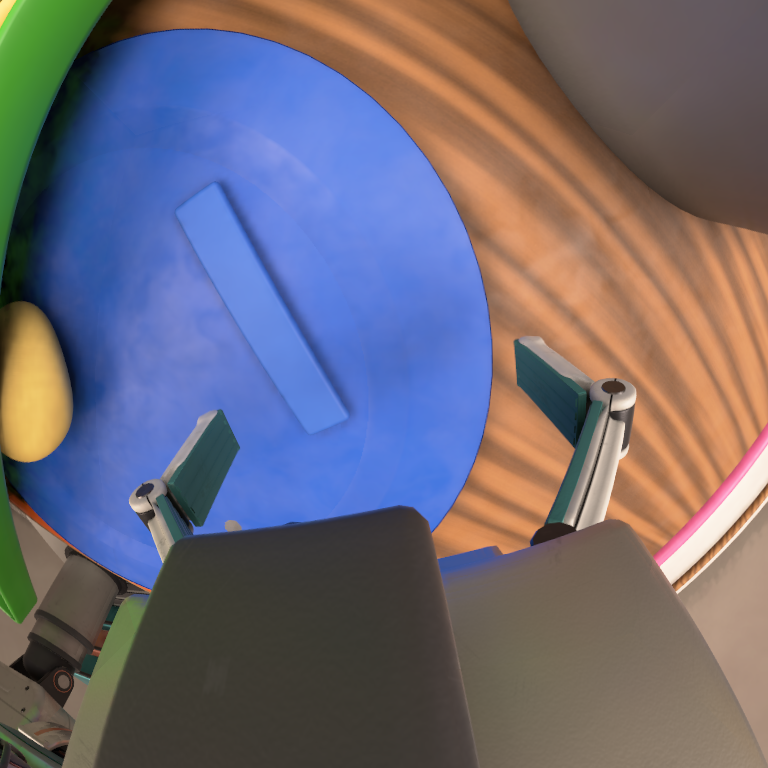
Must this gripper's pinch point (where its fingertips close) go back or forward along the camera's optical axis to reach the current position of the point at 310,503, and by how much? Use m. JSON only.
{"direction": "forward", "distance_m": 0.120}

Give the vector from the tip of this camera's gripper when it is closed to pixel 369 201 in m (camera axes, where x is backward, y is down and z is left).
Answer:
(-0.015, -0.107, 0.001)

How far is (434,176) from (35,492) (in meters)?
0.50

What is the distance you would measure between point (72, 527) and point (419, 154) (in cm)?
49.7

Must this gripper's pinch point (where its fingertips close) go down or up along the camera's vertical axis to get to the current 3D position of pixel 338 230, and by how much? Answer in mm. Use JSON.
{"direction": "up", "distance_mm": 94}

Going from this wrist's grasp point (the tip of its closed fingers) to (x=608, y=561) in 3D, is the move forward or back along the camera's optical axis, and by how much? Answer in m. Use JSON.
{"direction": "back", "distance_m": 0.131}

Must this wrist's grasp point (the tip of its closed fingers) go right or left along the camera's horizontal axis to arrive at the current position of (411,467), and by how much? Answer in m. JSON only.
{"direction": "right", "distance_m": 0.028}

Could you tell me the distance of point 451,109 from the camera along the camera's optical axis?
0.18 m

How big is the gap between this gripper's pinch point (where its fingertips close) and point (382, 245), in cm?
8.9

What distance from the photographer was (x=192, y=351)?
0.23 meters

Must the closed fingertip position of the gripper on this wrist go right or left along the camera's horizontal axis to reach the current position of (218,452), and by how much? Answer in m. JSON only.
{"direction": "left", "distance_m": 0.070}

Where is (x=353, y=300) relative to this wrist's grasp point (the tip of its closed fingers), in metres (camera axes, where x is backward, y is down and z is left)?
(-0.047, -0.057, 0.011)

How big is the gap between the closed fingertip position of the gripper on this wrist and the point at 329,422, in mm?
85

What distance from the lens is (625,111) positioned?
135 mm

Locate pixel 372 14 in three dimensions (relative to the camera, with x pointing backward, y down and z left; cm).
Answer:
(-14.4, -22.7, 0.7)

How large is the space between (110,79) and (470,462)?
378 millimetres

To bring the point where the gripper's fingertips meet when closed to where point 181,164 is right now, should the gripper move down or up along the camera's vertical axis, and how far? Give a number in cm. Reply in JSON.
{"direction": "up", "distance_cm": 14.2}

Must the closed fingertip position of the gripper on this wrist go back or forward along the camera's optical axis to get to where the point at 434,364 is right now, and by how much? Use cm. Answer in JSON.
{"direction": "forward", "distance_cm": 5.9}

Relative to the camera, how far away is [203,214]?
0.606ft

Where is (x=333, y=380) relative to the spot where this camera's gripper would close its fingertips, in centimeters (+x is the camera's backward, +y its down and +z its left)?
(-7.2, -0.8, 2.6)
